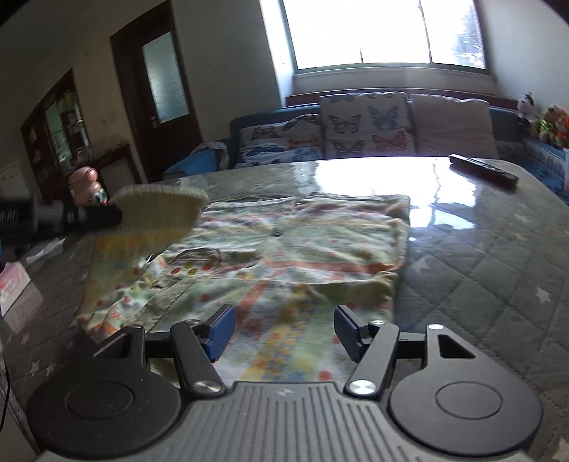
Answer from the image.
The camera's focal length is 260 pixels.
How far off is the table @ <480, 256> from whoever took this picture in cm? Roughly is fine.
23
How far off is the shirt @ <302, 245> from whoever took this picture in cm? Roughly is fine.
31
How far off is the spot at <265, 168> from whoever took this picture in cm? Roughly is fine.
62
